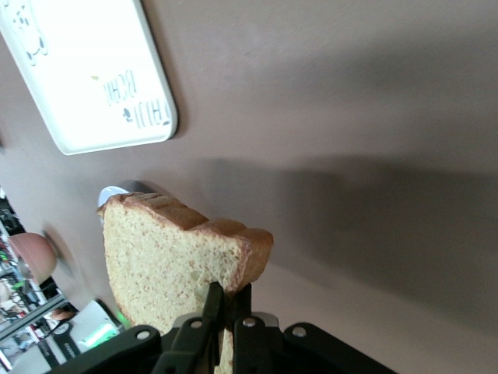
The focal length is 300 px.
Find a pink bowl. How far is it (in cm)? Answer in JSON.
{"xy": [29, 245], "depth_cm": 99.6}
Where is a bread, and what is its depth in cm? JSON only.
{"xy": [166, 251], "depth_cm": 16.2}
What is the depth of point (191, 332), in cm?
11.1
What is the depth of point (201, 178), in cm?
34.0
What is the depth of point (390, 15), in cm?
16.9
